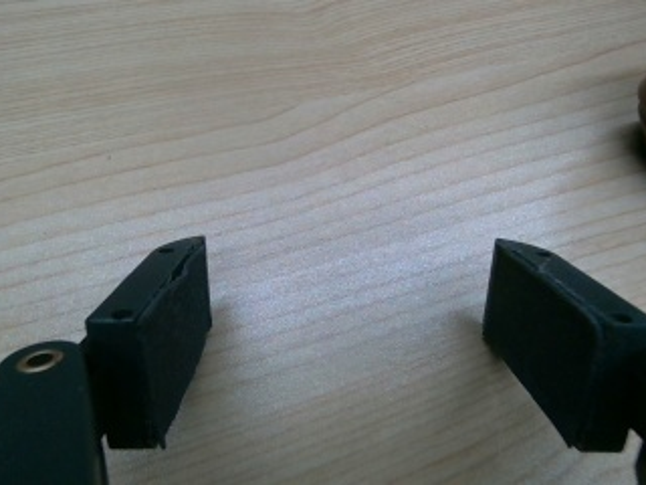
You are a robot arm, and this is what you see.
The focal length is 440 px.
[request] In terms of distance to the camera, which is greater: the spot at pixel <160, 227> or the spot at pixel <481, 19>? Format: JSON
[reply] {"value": "spot at pixel <481, 19>"}
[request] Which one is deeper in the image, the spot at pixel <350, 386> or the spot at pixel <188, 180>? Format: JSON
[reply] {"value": "spot at pixel <188, 180>"}
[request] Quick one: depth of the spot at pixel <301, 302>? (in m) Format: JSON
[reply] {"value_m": 0.112}
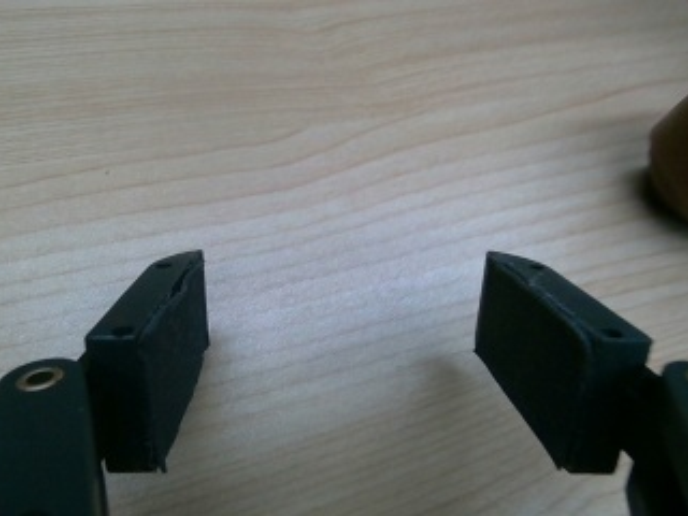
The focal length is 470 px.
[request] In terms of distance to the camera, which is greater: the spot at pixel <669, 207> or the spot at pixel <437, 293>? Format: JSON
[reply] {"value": "spot at pixel <669, 207>"}
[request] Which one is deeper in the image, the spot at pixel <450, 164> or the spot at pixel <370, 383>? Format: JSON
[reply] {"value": "spot at pixel <450, 164>"}
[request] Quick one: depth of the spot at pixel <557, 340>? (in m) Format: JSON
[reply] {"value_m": 0.074}
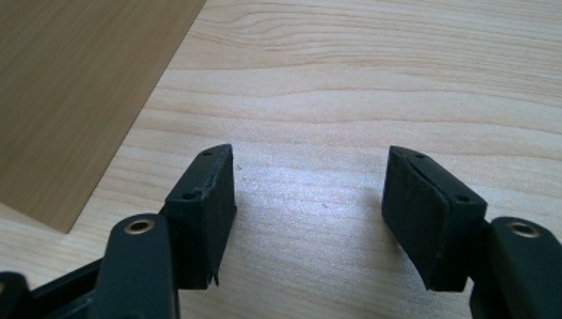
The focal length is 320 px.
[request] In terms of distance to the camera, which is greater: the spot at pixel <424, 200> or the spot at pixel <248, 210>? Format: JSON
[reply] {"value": "spot at pixel <248, 210>"}
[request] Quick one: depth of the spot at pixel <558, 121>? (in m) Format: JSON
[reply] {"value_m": 0.126}
